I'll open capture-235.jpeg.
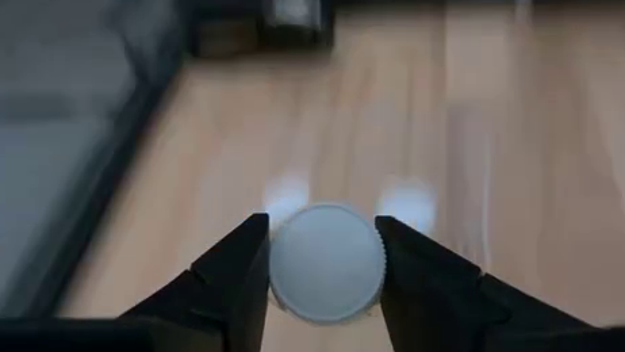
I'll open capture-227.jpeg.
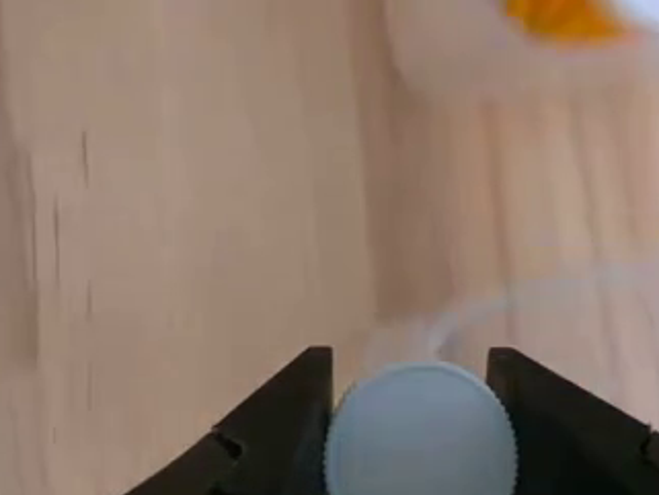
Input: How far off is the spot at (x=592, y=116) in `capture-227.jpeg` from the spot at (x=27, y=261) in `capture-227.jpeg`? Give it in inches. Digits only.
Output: 8
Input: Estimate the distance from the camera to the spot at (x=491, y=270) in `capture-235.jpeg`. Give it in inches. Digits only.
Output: 10
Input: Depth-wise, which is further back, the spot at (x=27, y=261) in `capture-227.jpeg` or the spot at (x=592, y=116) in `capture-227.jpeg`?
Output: spot at (x=592, y=116) in `capture-227.jpeg`
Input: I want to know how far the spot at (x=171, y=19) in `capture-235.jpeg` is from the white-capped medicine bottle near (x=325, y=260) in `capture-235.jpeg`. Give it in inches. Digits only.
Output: 16
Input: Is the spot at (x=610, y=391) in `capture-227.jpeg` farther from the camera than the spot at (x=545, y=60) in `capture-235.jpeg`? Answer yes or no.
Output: No
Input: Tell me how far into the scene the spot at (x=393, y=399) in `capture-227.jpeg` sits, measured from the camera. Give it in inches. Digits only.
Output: 3
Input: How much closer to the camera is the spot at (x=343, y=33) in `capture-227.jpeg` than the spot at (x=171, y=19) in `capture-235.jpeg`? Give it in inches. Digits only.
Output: 8
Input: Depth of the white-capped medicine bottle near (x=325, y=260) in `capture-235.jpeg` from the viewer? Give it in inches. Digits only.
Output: 4
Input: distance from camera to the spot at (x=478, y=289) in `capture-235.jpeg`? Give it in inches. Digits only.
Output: 3
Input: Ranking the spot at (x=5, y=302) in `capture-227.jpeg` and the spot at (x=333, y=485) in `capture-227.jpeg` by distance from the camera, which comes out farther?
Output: spot at (x=5, y=302) in `capture-227.jpeg`
